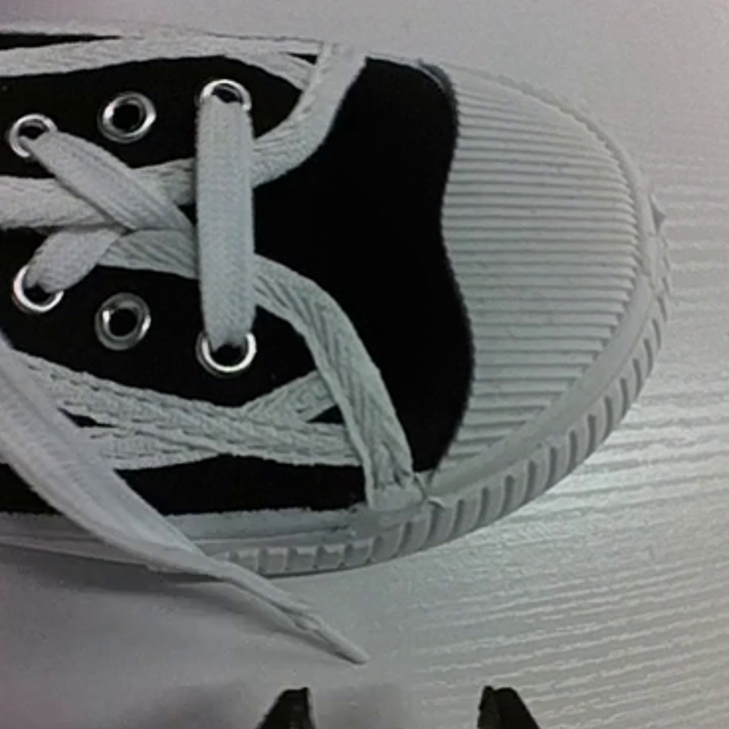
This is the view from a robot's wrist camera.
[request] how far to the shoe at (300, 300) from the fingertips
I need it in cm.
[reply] Distance is 6.5 cm.
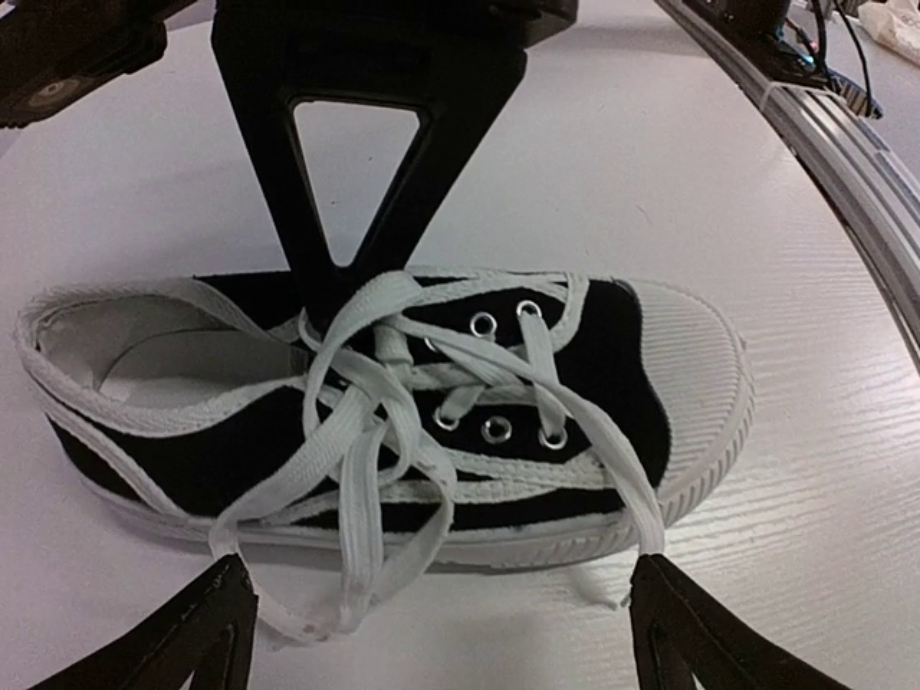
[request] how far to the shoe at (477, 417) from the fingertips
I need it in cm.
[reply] Distance is 5.2 cm.
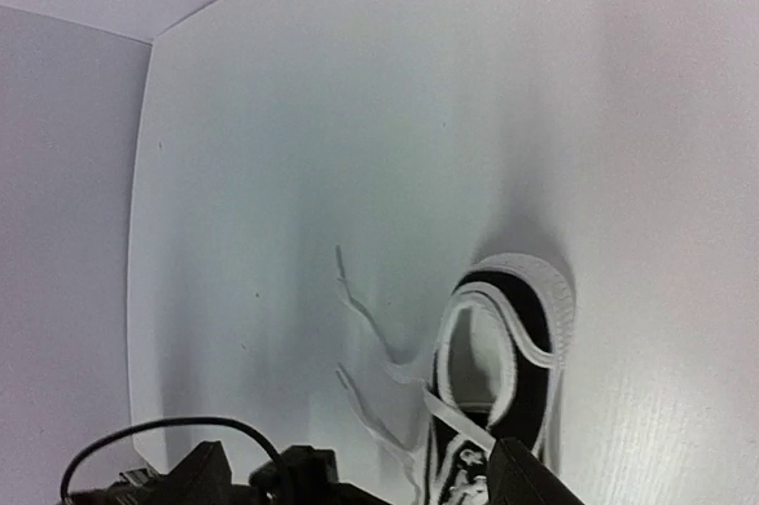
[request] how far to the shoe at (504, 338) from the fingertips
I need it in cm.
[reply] Distance is 13.1 cm.
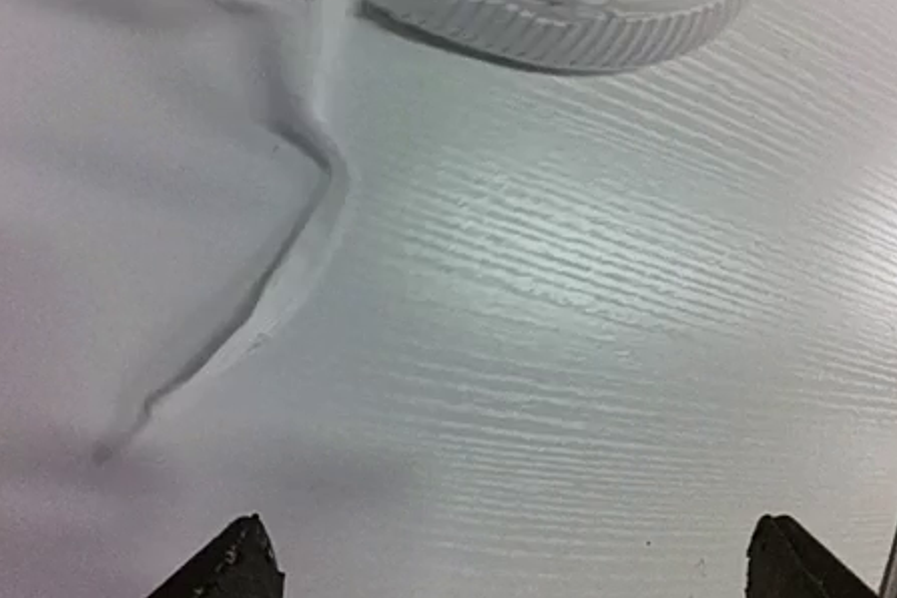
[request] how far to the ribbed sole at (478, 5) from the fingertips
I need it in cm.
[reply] Distance is 12.3 cm.
